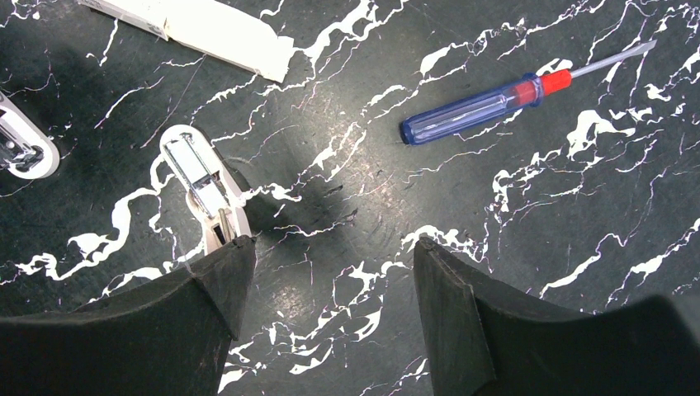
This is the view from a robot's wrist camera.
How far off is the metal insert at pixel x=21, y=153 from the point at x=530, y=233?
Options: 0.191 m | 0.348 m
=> 0.348 m
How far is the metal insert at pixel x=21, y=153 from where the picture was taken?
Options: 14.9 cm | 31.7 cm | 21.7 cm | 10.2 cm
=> 21.7 cm
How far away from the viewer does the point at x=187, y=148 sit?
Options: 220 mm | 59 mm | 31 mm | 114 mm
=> 220 mm
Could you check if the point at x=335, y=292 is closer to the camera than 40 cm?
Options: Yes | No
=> Yes
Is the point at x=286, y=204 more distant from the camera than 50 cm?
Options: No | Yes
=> No
